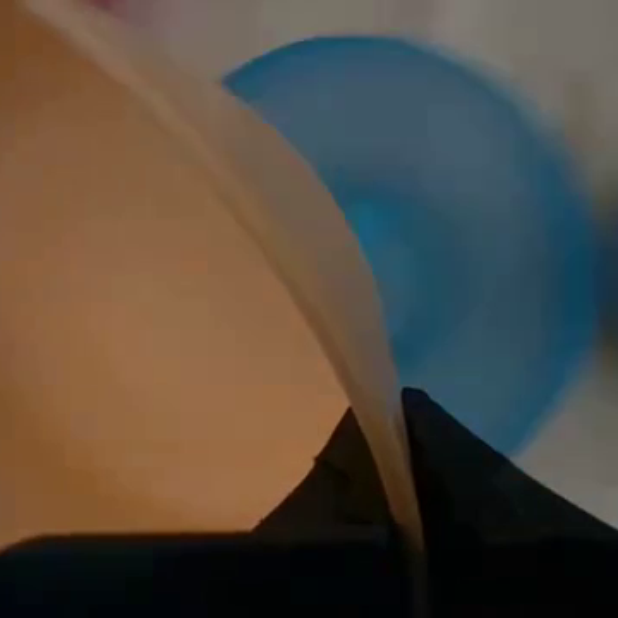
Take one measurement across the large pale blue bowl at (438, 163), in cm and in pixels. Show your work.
True size: about 20.0 cm
Opposite edges: (344, 38), (556, 393)
Size in the image = sqrt((556 - 344)^2 + (393 - 38)^2) = 413 px
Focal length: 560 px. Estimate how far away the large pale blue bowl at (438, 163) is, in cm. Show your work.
Depth = focal length * true size / size in the image = 560 * 20.0 / 413 = 27.1 cm
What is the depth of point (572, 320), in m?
0.28
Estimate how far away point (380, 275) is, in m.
0.26
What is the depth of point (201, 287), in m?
0.14
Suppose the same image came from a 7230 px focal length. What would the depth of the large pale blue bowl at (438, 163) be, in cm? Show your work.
Depth = focal length * true size / size in the image = 7230 * 20.0 / 413 = 350.1 cm
